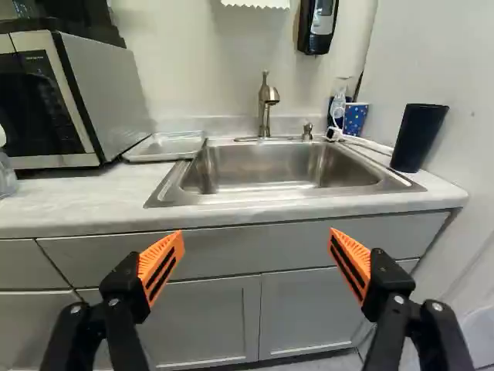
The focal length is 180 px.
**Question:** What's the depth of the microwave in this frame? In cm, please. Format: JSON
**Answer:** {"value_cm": 50.6}

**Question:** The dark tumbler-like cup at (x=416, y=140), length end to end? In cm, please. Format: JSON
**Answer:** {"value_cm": 17.0}

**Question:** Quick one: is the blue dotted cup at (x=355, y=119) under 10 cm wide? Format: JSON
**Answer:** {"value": true}

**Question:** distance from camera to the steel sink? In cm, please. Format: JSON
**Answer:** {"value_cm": 80.8}

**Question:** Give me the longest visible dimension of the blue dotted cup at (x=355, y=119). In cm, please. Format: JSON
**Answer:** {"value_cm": 12.4}

